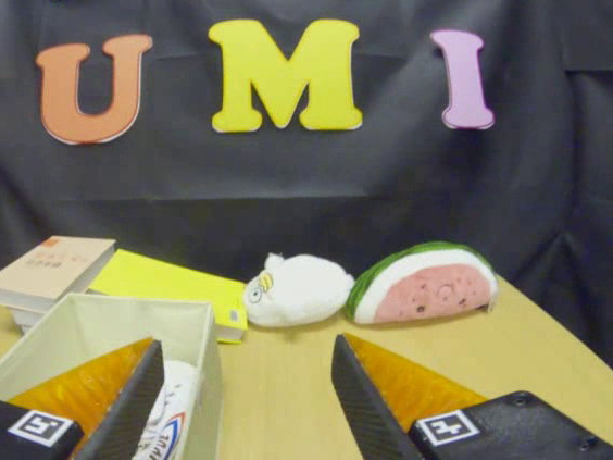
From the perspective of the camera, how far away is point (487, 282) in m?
0.588

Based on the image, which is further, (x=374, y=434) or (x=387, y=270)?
(x=387, y=270)

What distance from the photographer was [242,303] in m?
0.575

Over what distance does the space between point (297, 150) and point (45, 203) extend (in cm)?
65.5

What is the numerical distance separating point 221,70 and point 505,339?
2.777ft

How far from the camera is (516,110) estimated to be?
2.662ft

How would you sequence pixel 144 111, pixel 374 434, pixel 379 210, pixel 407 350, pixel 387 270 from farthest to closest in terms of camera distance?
pixel 379 210 > pixel 144 111 > pixel 387 270 > pixel 407 350 > pixel 374 434

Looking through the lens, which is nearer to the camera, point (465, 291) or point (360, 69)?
point (465, 291)

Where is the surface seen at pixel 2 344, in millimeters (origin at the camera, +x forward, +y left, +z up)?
(409, 516, -256)

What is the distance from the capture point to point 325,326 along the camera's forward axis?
0.587 m

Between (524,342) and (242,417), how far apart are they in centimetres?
47.6

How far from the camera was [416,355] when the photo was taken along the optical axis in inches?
19.87

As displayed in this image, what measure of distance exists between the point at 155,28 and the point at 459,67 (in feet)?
2.506

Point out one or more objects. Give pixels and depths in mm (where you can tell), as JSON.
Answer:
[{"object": "desk", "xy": [285, 408], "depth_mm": 394}, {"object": "storage box", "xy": [197, 409]}]

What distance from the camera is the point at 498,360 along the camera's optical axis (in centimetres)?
46.2

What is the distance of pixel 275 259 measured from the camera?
605mm

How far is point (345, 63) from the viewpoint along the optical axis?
2.364 feet

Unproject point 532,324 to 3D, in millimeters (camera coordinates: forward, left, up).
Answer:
(540, -438, -214)
